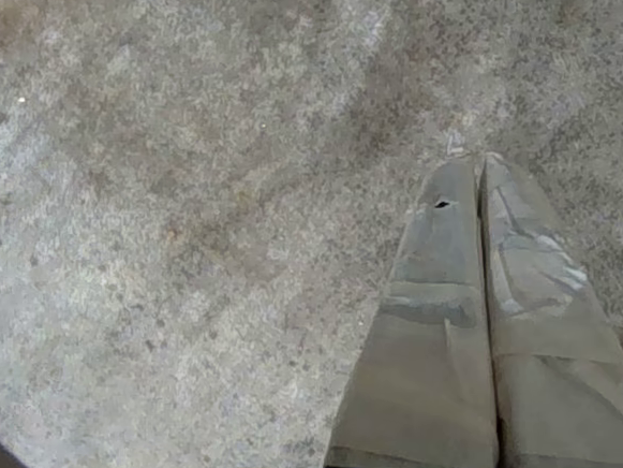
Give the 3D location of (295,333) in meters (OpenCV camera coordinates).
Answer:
(-0.012, 0.079, 0.560)

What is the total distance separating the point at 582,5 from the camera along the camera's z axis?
1.583 feet

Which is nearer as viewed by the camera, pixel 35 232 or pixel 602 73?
pixel 602 73

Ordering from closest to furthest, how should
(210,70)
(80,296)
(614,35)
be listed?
(614,35)
(210,70)
(80,296)

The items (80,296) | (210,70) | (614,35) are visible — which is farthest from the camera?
(80,296)

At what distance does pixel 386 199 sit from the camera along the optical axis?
0.530 metres

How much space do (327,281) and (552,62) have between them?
240mm

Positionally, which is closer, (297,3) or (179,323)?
(297,3)

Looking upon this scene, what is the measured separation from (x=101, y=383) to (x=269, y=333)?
14.5cm

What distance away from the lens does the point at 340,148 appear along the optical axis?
52.9 cm

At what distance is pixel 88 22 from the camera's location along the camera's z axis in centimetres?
54.4

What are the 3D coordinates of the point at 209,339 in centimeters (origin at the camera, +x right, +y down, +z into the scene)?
(-7.9, 8.4, 57.1)

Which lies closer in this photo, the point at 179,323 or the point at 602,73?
the point at 602,73

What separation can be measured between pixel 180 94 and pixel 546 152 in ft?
0.923

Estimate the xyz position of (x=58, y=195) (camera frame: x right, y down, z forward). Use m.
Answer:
(-0.195, -0.030, 0.571)

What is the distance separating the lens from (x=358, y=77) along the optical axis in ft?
1.699

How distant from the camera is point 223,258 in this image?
558 millimetres

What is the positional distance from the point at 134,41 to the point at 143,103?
4.7 centimetres

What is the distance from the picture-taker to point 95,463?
60.7cm

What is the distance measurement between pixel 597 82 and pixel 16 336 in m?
0.500

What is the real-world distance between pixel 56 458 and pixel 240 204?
267 mm

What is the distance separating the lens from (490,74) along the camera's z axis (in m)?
0.502

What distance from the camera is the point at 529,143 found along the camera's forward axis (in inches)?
19.90
